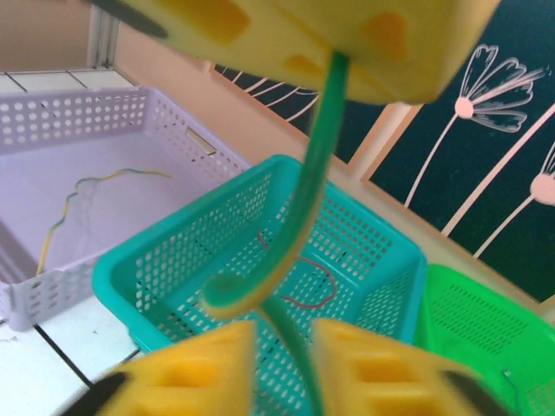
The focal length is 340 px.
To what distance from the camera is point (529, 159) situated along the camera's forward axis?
0.441 metres

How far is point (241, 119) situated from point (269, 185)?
0.661ft

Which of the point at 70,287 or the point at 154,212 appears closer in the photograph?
the point at 70,287

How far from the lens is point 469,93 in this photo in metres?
0.448

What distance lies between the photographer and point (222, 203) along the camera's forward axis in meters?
0.396

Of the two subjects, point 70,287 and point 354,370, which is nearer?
point 354,370

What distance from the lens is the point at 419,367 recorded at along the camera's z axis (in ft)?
0.212

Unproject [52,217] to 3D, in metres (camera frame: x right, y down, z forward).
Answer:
(-0.262, 0.006, 0.395)

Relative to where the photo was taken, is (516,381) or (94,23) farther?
(94,23)

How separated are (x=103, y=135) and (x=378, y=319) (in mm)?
480

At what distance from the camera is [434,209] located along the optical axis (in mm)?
525

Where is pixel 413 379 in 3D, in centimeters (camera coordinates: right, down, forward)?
(2.5, 3.0, 6.2)

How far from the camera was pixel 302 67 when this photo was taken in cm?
4.3

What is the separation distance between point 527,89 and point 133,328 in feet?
1.646

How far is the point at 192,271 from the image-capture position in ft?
1.326

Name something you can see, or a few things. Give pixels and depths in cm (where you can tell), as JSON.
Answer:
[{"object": "yellow-green wire", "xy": [73, 195]}, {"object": "red wire", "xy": [334, 287]}, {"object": "purple basket", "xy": [52, 130], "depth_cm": 46.2}]

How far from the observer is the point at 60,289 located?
0.293m

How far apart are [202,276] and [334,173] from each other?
29.2 centimetres
